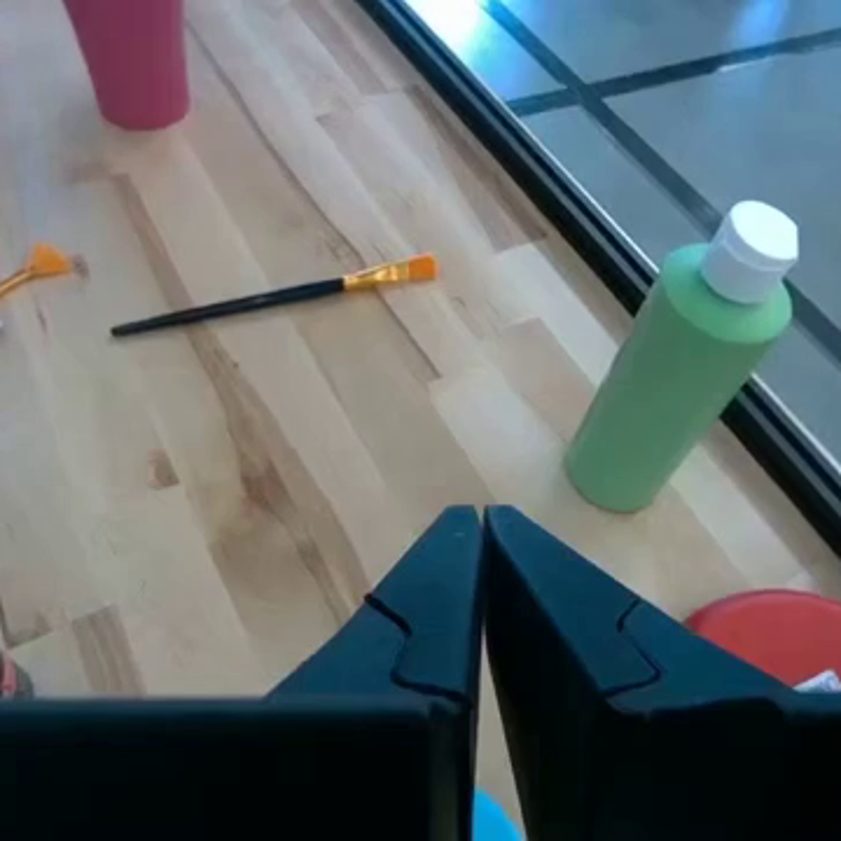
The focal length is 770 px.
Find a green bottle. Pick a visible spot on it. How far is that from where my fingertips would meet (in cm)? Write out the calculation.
Where the fingertips would meet: at (497, 545), depth: about 10.9 cm
Green bottle: at (716, 311), depth: about 26.8 cm
Forward = object depth - fingertip depth = 26.8 - 10.9 = 15.9 cm
Right of the fingertips: about 9.3 cm
Down from the fingertips: about -5.5 cm
Total distance = sqrt(forward^2 + right^2 + down^2) = sqrt(15.9^2 + 9.3^2 + (-5.5)^2) = 19.2 cm
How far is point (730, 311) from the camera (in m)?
0.27
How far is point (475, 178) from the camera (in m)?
0.51
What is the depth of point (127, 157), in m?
0.48
